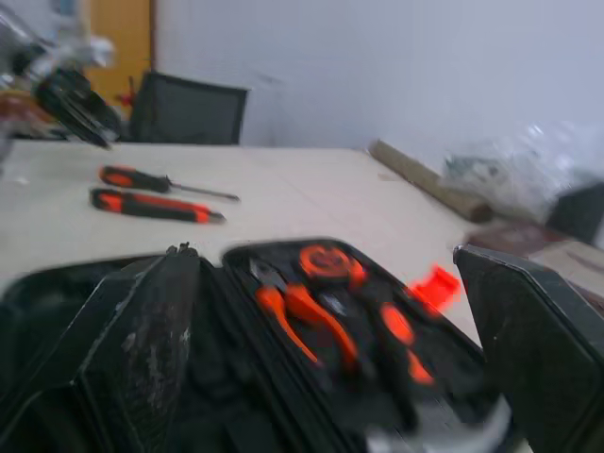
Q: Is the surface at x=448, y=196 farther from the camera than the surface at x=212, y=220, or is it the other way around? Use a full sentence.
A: Comparing how far the surface at x=448, y=196 and the surface at x=212, y=220 are from the camera, the farther is the surface at x=448, y=196.
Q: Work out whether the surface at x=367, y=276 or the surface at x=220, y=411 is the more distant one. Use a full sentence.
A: Looking at the surface at x=367, y=276 and the surface at x=220, y=411, the one further back is the surface at x=367, y=276.
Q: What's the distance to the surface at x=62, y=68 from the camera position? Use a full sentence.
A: From the lens, the surface at x=62, y=68 is about 44.3 centimeters away.
